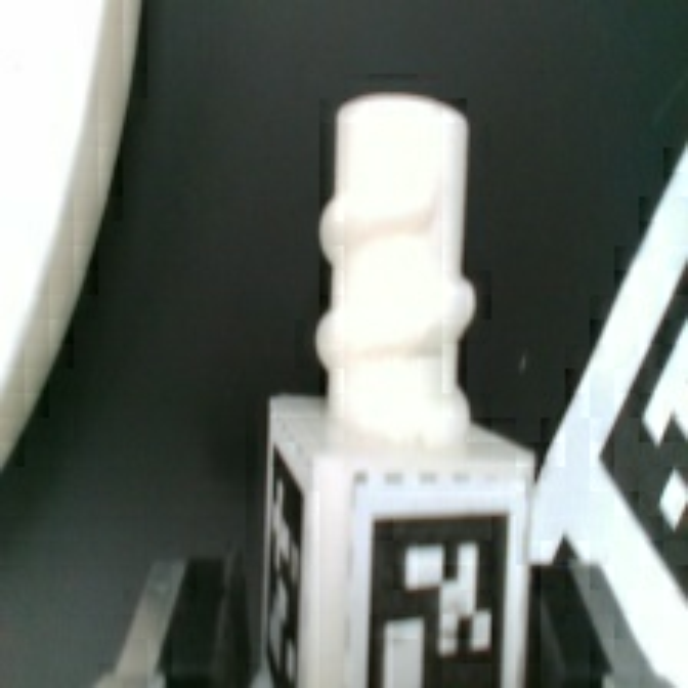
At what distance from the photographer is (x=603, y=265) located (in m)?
0.12

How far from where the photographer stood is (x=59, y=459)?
0.10 meters

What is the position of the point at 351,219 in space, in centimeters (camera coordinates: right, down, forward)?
(0.0, -1.0, 7.6)

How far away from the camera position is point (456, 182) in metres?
0.08

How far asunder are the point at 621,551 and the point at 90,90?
128 millimetres

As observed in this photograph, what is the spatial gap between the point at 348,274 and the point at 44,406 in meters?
0.07

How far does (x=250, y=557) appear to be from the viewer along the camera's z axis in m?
0.11

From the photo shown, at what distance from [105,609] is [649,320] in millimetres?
130

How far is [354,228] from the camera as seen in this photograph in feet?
0.25

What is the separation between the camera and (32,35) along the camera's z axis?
0.09 m

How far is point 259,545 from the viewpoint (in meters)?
0.11

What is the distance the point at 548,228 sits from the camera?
0.11 metres

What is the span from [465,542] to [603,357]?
6.9 cm

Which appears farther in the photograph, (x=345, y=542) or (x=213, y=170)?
(x=213, y=170)

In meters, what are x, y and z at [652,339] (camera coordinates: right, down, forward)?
(0.074, 0.000, 0.118)

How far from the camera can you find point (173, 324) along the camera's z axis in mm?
102

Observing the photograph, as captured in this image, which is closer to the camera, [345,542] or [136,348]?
[345,542]

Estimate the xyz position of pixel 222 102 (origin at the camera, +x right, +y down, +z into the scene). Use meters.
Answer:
(-0.026, -0.028, 0.101)

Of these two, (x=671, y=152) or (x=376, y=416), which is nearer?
(x=376, y=416)

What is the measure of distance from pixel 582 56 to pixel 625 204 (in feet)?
0.07
